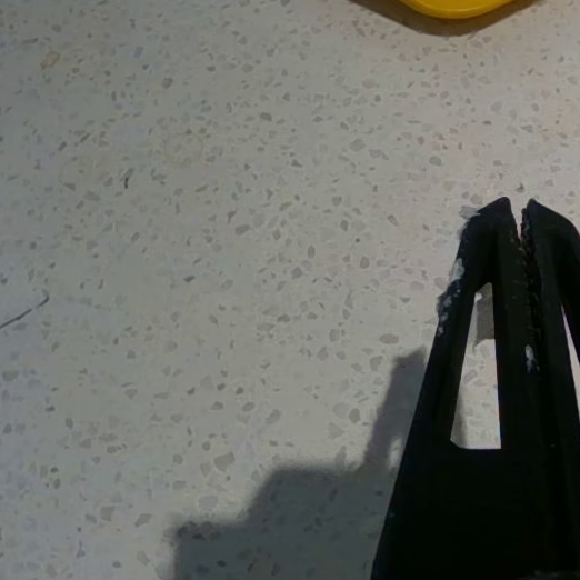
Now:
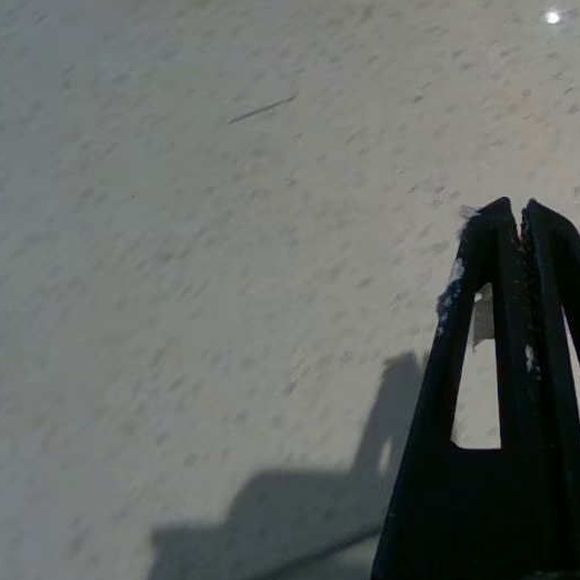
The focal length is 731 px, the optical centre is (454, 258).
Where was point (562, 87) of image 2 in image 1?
[352, 233]
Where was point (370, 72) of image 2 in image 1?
[135, 249]
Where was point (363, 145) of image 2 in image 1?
[134, 339]
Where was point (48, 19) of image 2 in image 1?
out of view
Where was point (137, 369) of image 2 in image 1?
out of view
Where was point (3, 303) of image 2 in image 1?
out of view
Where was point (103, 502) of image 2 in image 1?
out of view
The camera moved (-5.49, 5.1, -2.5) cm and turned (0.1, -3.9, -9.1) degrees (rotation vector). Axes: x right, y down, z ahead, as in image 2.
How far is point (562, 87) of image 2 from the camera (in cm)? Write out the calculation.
Match in image 1: (352, 233)
Lens distortion: small
Without the rotation = (352, 233) rotated by (-0.1, 3.9, 9.1) degrees = (407, 223)
Disparity in x = 407 − 562 = -155 px
Pixels from centre = 407 − 454 = -47 px
Depth = (focal length × move right − pixels from centre × move ahead) / disparity = (731 × (-5.49) − (-47) × (-2.5)) / (-155) = (-4013.19 − 117.5) / (-155) = -4130.69 / (-155) = 26.6 cm
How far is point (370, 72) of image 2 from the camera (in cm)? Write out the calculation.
Match in image 1: (135, 249)
Lens distortion: small
Without the rotation = (135, 249) rotated by (-0.1, 3.9, 9.1) degrees = (198, 205)
Disparity in x = 198 − 370 = -172 px
Pixels from centre = 198 − 454 = -256 px
Depth = (focal length × move right − pixels from centre × move ahead) / disparity = (731 × (-5.49) − (-256) × (-2.5)) / (-172) = (-4013.19 − 640) / (-172) = -4653.19 / (-172) = 27.1 cm
